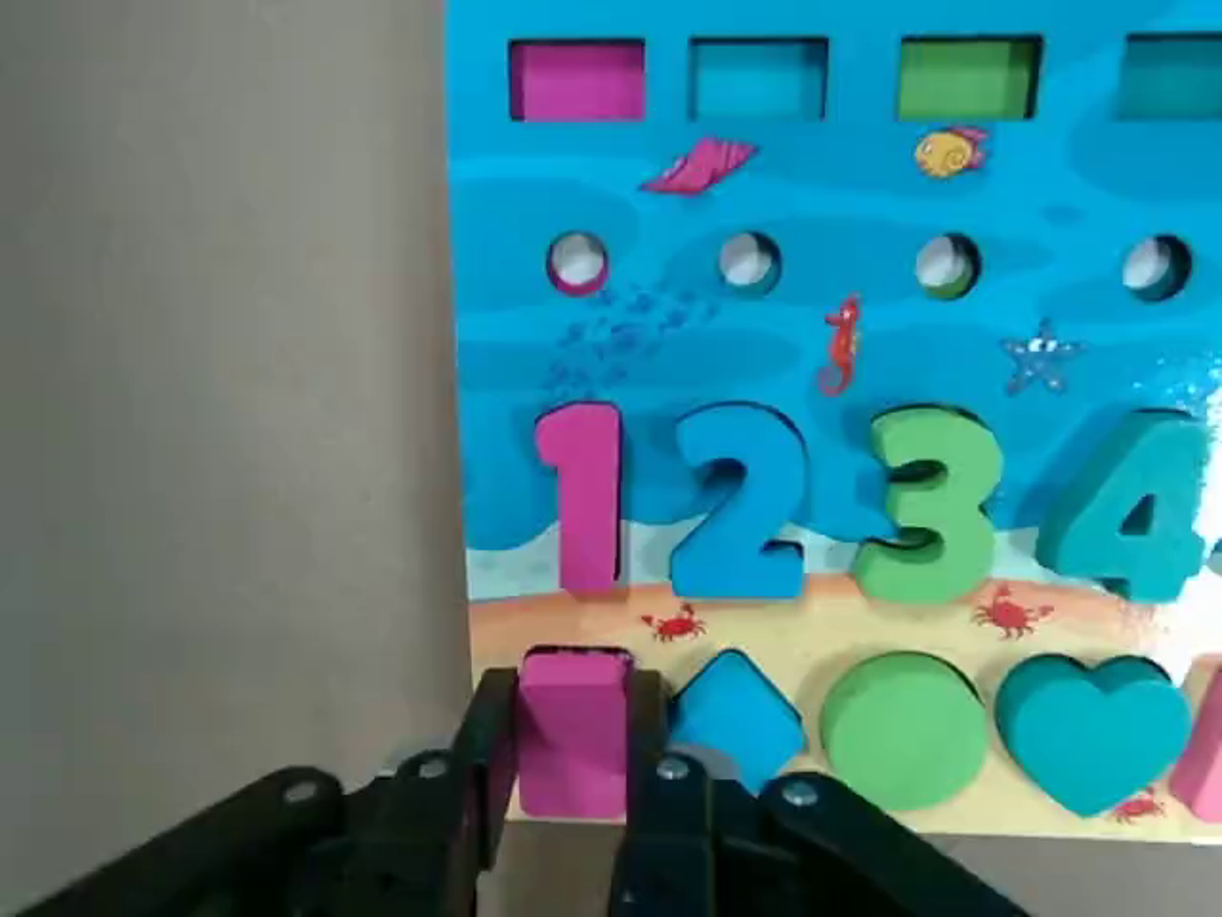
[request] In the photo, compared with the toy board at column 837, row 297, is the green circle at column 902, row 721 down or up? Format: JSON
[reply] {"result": "down"}
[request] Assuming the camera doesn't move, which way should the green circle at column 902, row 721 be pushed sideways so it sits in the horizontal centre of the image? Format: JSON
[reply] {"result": "left"}
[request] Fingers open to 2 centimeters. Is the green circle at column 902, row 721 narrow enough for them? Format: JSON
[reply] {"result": false}
